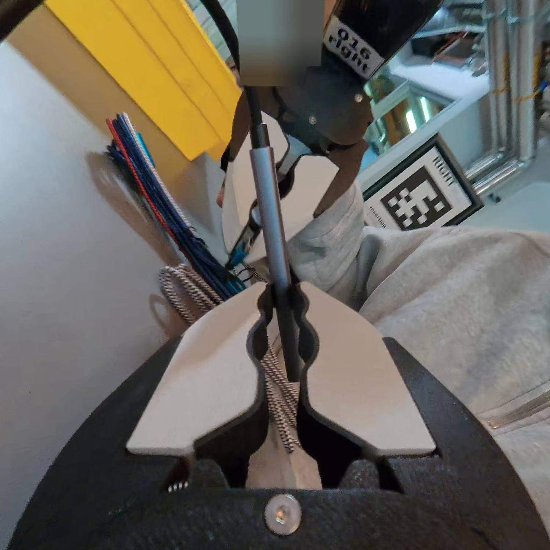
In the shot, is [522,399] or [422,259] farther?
[422,259]

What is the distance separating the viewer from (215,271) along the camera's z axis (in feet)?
0.763

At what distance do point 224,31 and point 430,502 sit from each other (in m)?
0.135

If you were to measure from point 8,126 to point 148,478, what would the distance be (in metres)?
0.196

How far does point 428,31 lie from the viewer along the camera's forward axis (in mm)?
3169

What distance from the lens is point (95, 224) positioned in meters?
0.181

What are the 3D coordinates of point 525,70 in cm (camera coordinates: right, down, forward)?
(176.9, -141.4, 223.7)

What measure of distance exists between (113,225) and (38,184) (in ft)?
0.130

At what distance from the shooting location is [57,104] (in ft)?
0.742

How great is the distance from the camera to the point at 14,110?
0.603 ft

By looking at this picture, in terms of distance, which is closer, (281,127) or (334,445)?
(334,445)

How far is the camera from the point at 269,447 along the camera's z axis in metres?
0.186

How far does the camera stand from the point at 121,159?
23.8cm

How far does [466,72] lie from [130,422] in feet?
13.660

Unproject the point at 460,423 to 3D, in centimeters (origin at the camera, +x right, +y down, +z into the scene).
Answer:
(4.2, 3.4, 6.3)

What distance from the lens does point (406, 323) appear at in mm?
342
